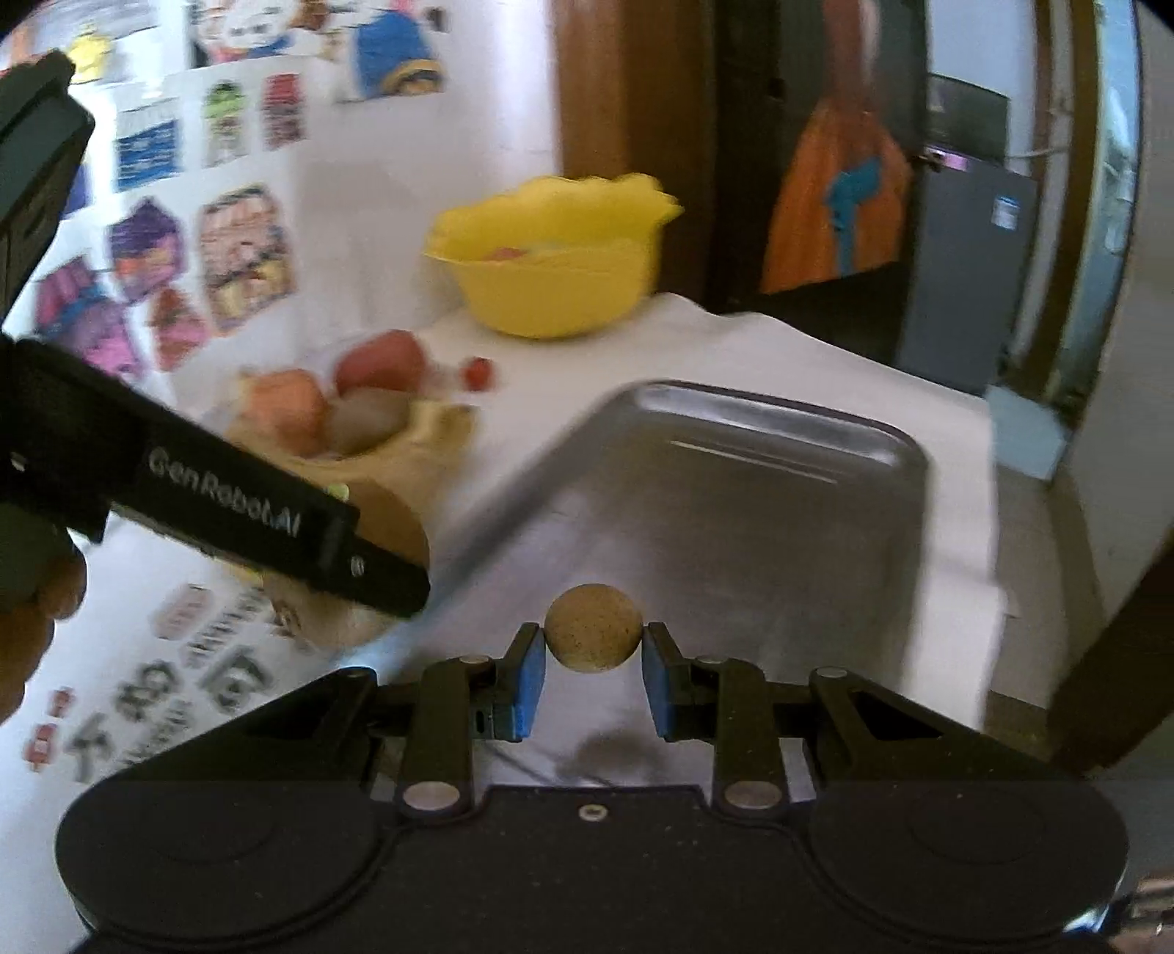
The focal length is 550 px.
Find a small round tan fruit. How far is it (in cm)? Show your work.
Location: (593, 637)
Edge pixels: (557, 660), (627, 596)
Span in pixels = √((627 − 557)² + (660 − 596)²) = 95 px
Real span ≈ 2.6 cm
Depth = focal length × real span / span in pixels = 550 × 2.6 / 95 = 15.1 cm
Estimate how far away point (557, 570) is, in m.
0.249
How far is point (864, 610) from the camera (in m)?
0.211
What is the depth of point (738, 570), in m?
0.240
